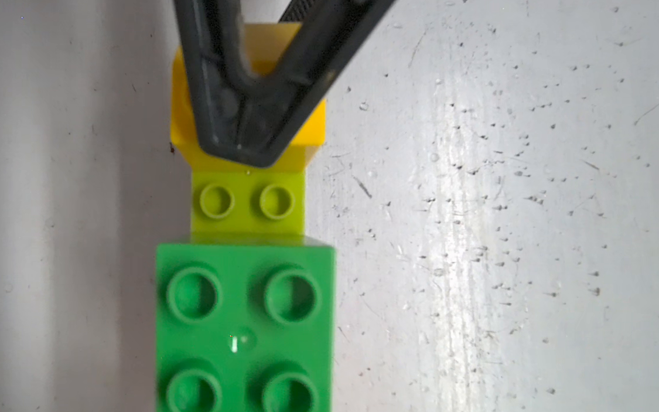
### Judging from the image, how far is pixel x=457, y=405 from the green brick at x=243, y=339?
13.1 centimetres.

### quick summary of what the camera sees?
Yellow, lime and green toy bricks lie in a line on a scuffed pale surface, with black gripper parts over the yellow one.

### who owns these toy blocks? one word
Unknown

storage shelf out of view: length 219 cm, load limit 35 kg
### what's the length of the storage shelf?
219 cm

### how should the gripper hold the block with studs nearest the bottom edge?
By its flat sides, gently

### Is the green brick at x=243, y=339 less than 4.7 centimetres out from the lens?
No.

